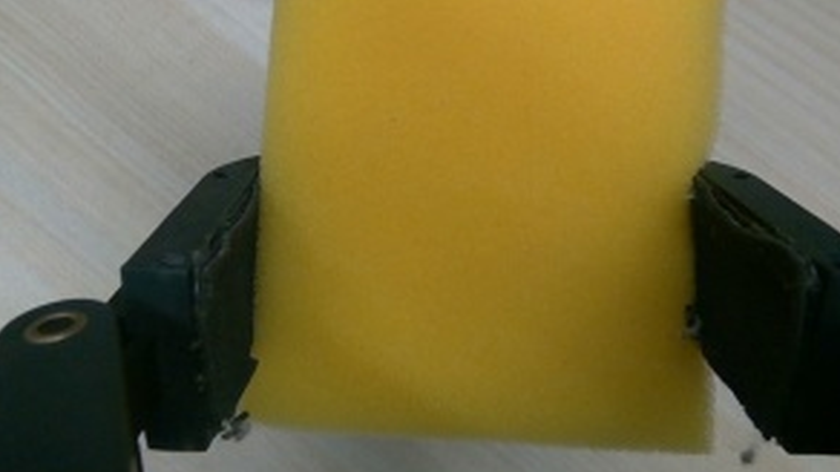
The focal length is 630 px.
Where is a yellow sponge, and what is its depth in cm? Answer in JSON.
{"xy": [496, 64], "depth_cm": 9.3}
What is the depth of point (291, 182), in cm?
9.3
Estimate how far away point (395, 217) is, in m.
0.092
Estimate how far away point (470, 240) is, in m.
0.092
